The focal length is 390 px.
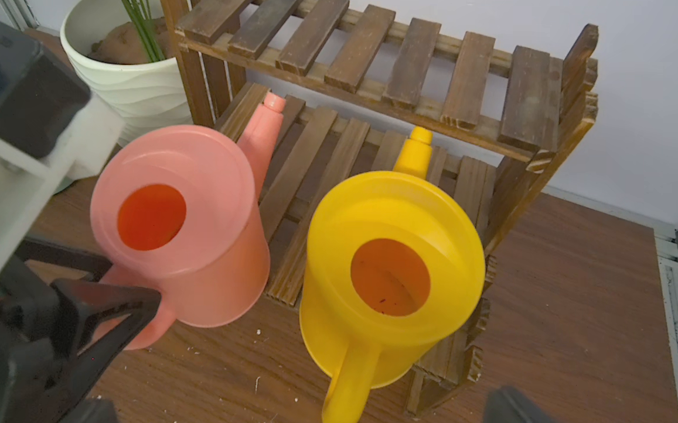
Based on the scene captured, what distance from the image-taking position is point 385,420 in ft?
1.40

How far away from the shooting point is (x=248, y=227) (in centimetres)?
23.8

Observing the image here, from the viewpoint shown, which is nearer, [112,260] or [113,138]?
[113,138]

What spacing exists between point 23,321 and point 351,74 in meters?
0.25

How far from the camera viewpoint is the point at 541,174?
282 millimetres

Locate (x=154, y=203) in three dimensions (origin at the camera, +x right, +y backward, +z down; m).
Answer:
(-0.119, -0.241, -0.005)

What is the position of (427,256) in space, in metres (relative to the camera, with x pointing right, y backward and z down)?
(0.046, -0.220, 0.022)

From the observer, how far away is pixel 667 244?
59.6cm

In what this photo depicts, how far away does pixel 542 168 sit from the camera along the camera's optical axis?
27.6cm

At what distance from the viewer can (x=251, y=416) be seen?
412mm

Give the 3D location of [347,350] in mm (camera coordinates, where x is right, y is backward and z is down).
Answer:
(3, -208, 66)

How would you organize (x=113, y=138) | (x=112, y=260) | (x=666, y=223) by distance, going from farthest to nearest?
1. (x=666, y=223)
2. (x=112, y=260)
3. (x=113, y=138)

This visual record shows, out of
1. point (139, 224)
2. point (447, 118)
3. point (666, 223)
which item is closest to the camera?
point (139, 224)

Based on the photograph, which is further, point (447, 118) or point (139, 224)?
point (447, 118)

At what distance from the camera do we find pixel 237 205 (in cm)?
23.3

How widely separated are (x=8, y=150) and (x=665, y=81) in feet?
1.98

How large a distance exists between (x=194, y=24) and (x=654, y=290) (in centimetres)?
59.2

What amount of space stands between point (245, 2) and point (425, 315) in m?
0.28

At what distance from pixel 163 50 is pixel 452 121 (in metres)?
0.41

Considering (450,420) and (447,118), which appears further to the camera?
(450,420)

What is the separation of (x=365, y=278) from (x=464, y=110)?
0.14 metres

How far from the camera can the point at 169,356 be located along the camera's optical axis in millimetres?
430

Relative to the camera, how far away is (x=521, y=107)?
281 millimetres
